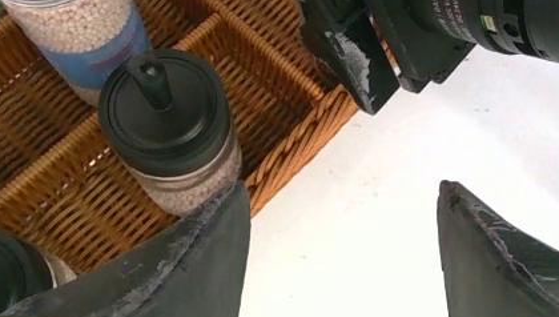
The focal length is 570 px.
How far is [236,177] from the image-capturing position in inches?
14.06

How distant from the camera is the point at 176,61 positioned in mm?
296

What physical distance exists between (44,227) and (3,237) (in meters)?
0.117

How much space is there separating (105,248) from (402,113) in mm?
220

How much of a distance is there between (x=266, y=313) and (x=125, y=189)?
0.400 feet

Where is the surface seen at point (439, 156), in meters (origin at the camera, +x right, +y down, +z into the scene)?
(0.117, -0.002, 0.404)

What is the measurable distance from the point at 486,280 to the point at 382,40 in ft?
0.538

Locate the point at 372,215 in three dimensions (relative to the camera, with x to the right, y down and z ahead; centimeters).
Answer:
(6.5, 3.9, 39.3)

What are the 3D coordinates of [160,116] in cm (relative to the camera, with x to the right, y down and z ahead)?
(-5.6, -2.1, 28.5)

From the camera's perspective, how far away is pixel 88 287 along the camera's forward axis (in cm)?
8.6

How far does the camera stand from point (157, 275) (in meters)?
0.089

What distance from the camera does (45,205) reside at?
378 millimetres

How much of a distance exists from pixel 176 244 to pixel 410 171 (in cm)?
31.9

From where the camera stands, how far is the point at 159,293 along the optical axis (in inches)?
3.22

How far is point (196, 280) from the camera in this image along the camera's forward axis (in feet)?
0.318

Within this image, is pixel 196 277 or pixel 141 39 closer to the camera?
pixel 196 277

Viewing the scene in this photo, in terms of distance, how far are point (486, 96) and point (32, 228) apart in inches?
12.79

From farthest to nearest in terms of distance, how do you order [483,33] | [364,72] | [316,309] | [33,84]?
1. [33,84]
2. [316,309]
3. [364,72]
4. [483,33]

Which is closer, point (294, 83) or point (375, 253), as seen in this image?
point (294, 83)

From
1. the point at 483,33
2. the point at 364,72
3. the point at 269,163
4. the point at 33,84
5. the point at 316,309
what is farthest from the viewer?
the point at 33,84

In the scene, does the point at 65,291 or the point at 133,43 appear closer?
the point at 65,291

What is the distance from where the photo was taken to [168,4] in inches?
16.80

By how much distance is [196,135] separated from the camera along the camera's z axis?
285mm
